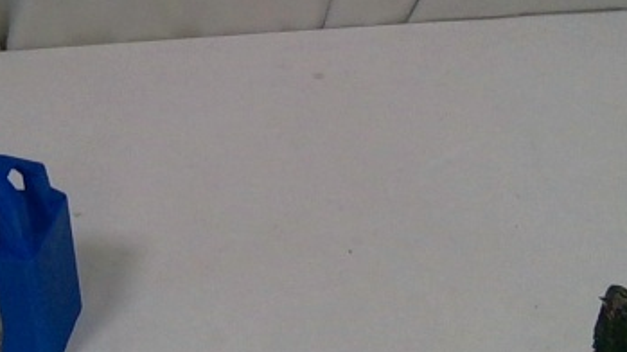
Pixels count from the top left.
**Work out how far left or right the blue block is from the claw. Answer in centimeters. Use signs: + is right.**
-10

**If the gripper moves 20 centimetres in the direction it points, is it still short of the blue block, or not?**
No

